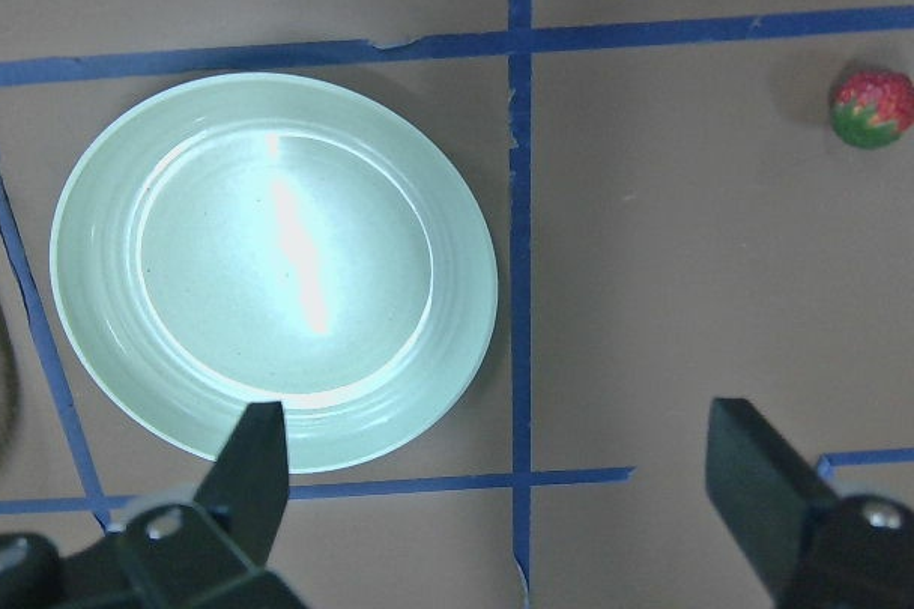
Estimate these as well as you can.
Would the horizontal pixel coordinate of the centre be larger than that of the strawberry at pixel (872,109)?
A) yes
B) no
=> B
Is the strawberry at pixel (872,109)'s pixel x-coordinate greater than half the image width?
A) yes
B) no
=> A
